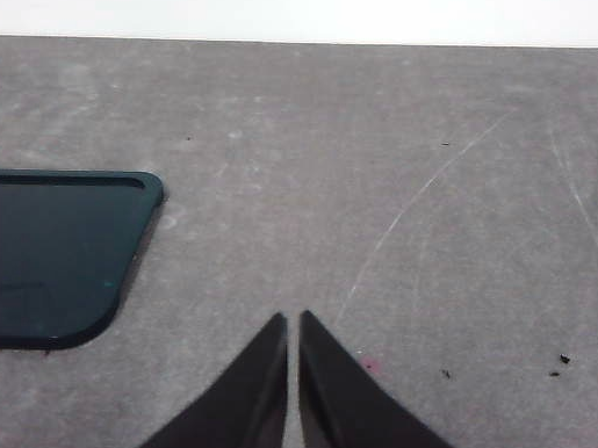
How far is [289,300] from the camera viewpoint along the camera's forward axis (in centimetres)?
29.5

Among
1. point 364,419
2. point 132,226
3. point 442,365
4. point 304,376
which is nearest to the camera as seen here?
point 364,419

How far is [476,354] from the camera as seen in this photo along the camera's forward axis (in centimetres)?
26.8

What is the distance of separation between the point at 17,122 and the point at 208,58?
0.239 m

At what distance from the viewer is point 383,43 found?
26.44 inches

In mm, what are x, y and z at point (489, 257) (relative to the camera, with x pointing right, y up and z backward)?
(119, -21, -331)

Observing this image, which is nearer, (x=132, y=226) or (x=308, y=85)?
(x=132, y=226)

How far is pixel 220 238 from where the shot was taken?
1.114ft

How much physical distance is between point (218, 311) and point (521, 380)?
0.510 ft

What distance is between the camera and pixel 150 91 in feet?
1.765

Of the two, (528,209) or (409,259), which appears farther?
(528,209)

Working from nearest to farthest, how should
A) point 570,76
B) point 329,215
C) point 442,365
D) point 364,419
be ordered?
1. point 364,419
2. point 442,365
3. point 329,215
4. point 570,76

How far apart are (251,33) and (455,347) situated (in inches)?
20.42

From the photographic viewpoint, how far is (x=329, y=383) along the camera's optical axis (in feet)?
0.292

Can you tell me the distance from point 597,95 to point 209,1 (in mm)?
457

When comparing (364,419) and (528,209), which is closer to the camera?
(364,419)

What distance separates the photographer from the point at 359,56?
2.120 ft

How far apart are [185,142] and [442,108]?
0.841ft

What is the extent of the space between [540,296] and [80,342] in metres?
0.251

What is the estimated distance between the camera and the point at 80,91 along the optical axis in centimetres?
53.3

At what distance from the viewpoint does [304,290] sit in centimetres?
30.2

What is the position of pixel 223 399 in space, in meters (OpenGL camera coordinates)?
(-0.012, -0.028, -0.084)

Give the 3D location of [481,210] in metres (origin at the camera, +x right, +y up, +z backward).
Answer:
(0.129, 0.010, -0.375)
